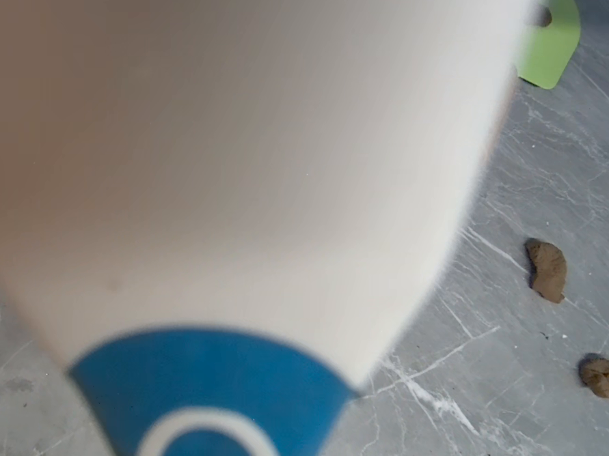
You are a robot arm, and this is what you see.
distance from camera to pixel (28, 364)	21.0cm
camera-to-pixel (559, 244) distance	33.5cm
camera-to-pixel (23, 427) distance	20.2cm
